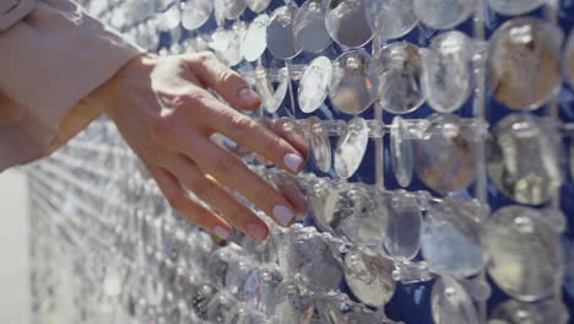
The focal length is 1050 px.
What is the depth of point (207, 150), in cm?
98.0
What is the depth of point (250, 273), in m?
1.103
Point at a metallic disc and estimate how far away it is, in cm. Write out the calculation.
Pixel: (523, 253)
Edges: (503, 208), (542, 297)
Size in pixels = sqrt((542 - 503)^2 + (297 - 208)^2) = 97 px
Real size ≈ 7.0 cm
Depth = focal length * real size / size in pixels = 1050 * 7.0 / 97 = 75.8 cm
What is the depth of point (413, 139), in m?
0.834
